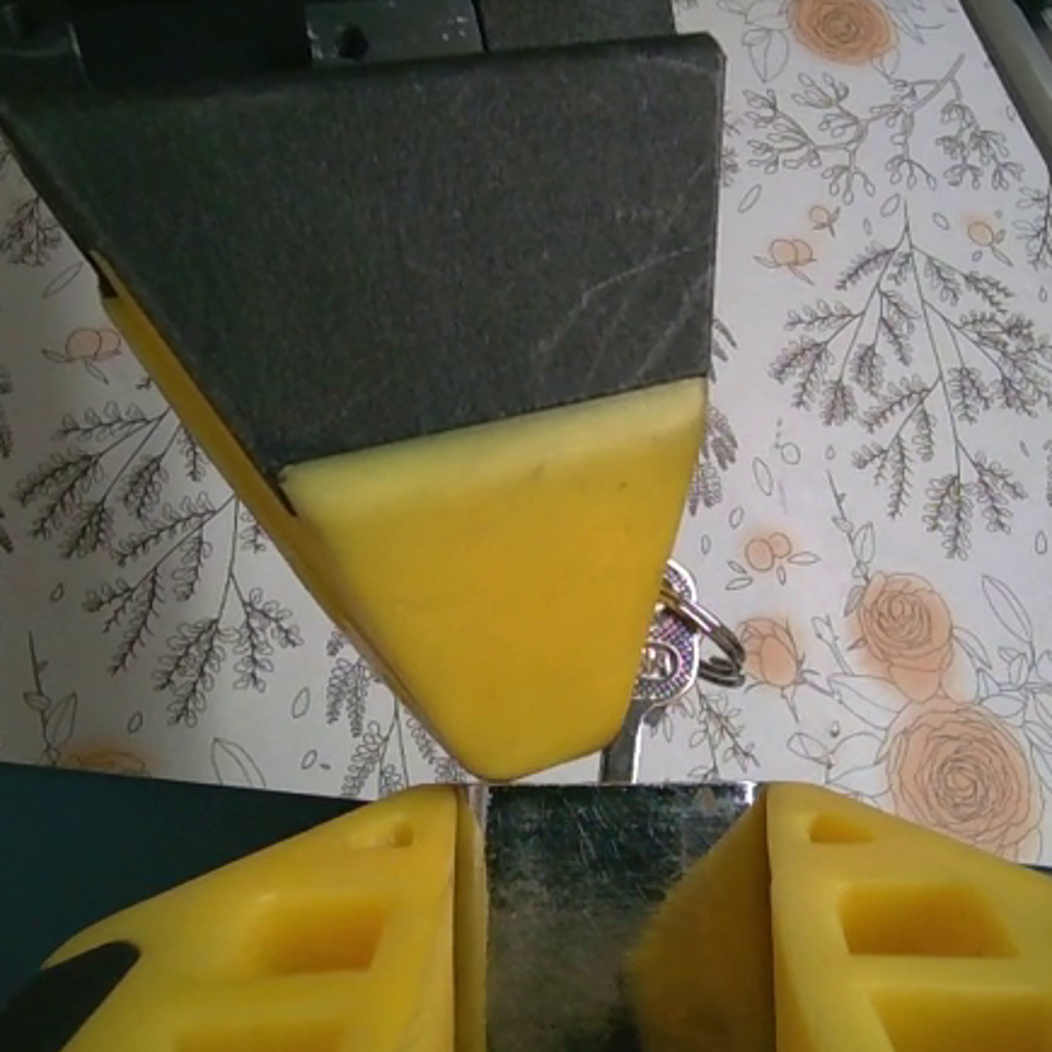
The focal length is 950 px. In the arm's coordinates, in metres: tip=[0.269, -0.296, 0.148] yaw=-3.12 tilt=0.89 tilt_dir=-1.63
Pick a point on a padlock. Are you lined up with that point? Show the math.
Padlock: pixel (608, 956)
Going straight down, the gripper lands at: (609, 829)
Offset right in the picture ≈ -0.001 m
Offset up in the picture ≈ -0.012 m
Picture right, in the arm's axes = (cos(yaw), sin(yaw)) = (cos(-3.12), sin(-3.12)) = (-1.000, -0.022)
Picture up, in the arm's axes = (-sin(yaw), cos(yaw)) = (0.022, -1.000)
Move = offset right × picture right + offset up × picture up = -0.001 × (-1.000, -0.022) + (-0.012) × (0.022, -1.000) = (0.001, 0.012) m
Target = tip + move = (0.269, -0.296) + (0.001, 0.012) = (0.270, -0.284) m
Length of the move = √(0.001² + 0.012²) = 0.012 m
Lined up (within 0.02 m)? 0.012 < 0.02, so yes
